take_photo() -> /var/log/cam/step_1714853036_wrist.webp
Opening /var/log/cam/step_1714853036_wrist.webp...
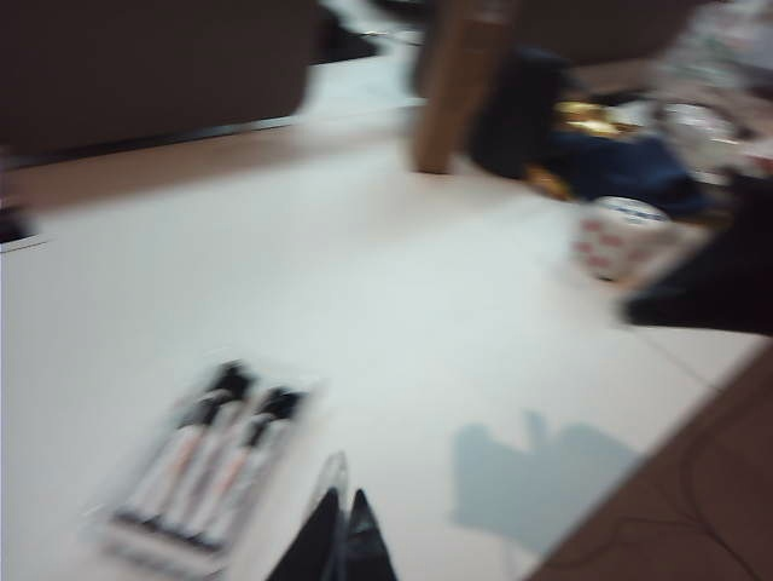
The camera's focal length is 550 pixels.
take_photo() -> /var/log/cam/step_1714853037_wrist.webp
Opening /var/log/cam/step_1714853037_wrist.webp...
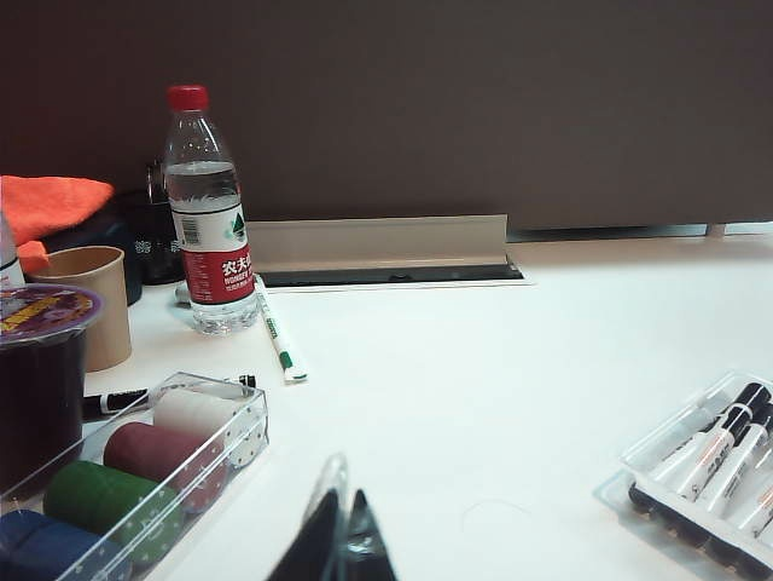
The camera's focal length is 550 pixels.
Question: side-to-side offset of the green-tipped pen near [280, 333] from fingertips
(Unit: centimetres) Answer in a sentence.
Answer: The side offset from the fingertips to the green-tipped pen near [280, 333] works out to 10.5 centimeters left.

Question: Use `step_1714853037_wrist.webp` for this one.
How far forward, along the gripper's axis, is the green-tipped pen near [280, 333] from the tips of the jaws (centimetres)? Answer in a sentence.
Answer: The axial distance from the jaws to the green-tipped pen near [280, 333] is 37.1 centimeters.

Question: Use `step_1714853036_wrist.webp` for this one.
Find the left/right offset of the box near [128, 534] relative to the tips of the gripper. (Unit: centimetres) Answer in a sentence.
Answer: The arm's lateral step to align the jaws with the box near [128, 534] is 17.3 centimeters left.

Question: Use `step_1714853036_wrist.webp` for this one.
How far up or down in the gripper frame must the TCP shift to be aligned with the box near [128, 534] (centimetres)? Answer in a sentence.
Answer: In the end effector's frame, the box near [128, 534]'s up/down displacement from the approach line is 24.3 centimeters down.

